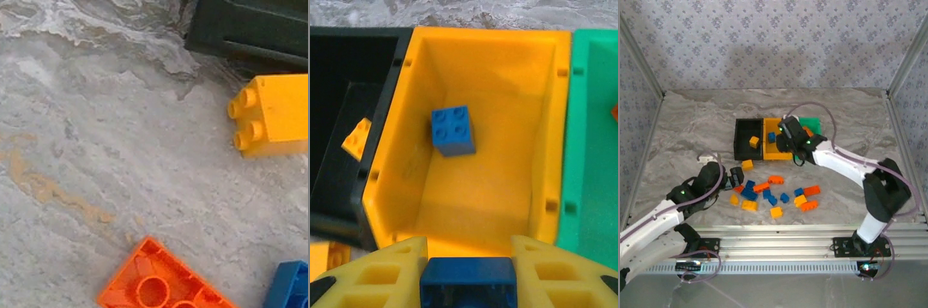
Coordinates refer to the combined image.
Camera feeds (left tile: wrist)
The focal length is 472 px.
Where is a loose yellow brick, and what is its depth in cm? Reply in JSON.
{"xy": [284, 113], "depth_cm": 21.4}
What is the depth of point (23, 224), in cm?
19.4
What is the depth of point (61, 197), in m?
0.202
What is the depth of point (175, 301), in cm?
18.7
